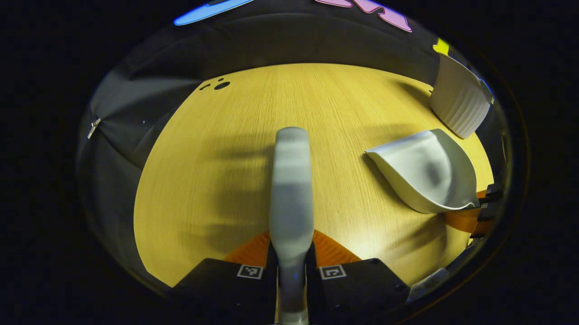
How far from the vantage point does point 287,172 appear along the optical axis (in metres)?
0.130

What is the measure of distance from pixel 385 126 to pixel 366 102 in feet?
0.243

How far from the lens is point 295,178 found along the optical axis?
0.127 metres

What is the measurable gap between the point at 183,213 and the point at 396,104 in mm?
497

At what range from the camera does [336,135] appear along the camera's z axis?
0.706 ft

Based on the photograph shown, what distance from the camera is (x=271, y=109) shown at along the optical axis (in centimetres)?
25.5

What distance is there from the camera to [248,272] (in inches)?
2.38

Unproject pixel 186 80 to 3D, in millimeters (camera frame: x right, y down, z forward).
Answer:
(-370, -348, 324)

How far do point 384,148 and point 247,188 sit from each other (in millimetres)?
217

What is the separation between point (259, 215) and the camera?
170mm

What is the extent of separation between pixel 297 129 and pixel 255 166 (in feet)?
0.289

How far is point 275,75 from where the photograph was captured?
32.1cm

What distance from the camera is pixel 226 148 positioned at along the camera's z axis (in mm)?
222

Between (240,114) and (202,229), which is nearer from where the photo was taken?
(202,229)

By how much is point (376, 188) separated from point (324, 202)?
0.257 feet

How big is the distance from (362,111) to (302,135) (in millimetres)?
171

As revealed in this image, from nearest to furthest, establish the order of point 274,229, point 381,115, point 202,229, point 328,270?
point 328,270 → point 274,229 → point 202,229 → point 381,115

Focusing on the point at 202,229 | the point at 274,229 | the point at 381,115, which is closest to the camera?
the point at 274,229

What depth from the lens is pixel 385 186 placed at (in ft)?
0.567

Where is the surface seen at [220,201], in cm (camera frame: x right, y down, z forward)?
(-9.7, 5.6, 18.1)

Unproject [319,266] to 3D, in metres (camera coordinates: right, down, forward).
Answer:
(0.020, 0.078, 0.074)

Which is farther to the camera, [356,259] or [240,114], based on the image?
[240,114]
